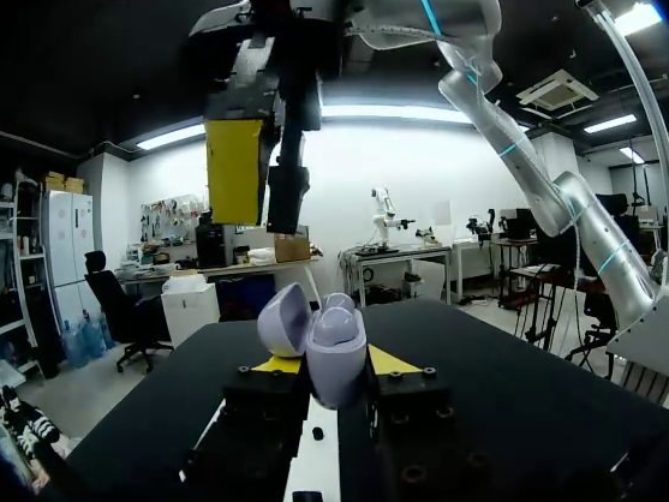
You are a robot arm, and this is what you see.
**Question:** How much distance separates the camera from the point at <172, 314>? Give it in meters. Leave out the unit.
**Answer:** 1.84

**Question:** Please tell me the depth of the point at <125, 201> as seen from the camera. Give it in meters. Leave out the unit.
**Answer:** 2.84

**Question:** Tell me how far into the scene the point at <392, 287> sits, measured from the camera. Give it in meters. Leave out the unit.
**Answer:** 3.22

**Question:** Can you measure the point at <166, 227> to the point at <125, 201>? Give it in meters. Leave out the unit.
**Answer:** 0.99

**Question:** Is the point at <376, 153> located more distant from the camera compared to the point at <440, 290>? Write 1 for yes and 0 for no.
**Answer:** 1

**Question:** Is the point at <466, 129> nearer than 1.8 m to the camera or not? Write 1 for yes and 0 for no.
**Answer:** 0

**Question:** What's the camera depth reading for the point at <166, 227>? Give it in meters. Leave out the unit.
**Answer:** 2.93

